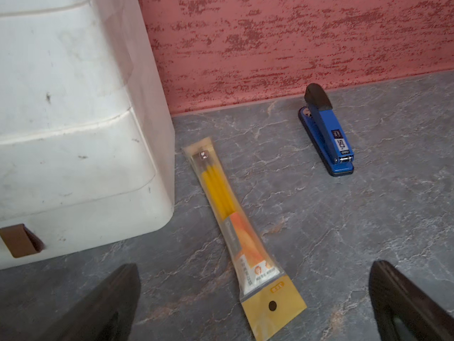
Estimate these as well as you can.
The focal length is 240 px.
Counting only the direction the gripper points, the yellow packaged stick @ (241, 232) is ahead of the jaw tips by 13 cm.
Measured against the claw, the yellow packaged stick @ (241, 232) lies left.
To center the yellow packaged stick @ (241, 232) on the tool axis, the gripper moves 1 cm left and 12 cm down.
